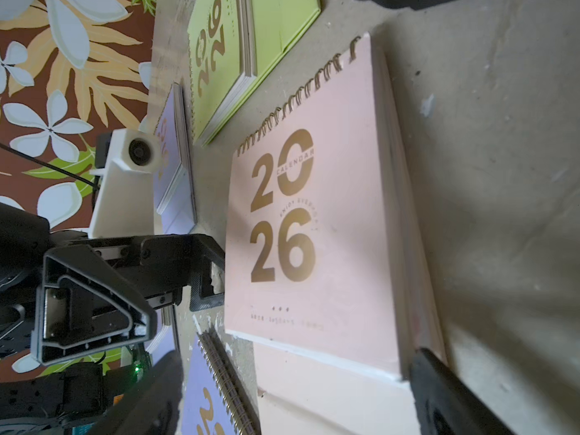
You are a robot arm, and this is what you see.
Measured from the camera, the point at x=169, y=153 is 416 millimeters away.
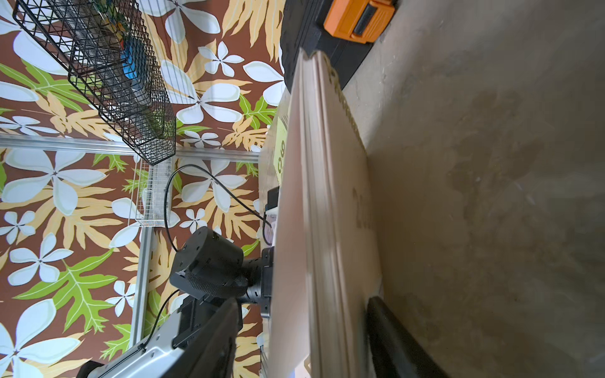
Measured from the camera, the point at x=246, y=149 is 965 millimeters away.
